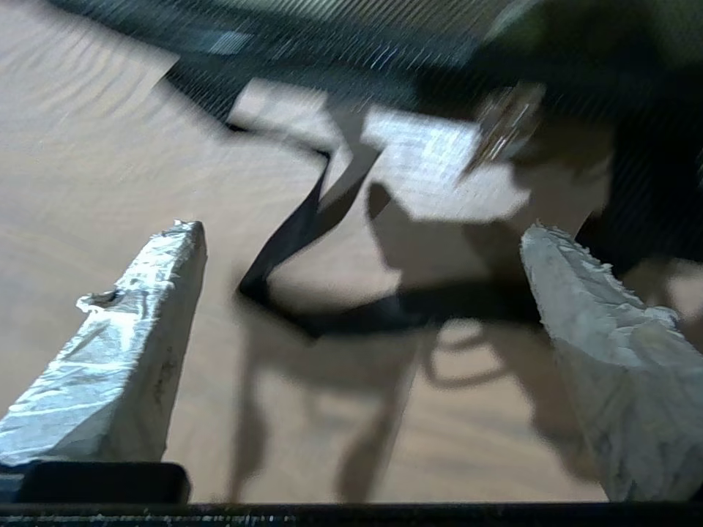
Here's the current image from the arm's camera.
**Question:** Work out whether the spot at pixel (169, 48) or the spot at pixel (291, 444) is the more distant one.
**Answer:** Comparing the spot at pixel (291, 444) and the spot at pixel (169, 48), the more distant object is the spot at pixel (291, 444).

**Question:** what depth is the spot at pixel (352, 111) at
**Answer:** Along the camera's viewing axis, the spot at pixel (352, 111) is 26.8 cm out.

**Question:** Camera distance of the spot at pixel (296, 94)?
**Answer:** The camera depth at the spot at pixel (296, 94) is 27.4 cm.

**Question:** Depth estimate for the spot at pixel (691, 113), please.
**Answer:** By my estimate, the spot at pixel (691, 113) is 22.6 cm from the camera.

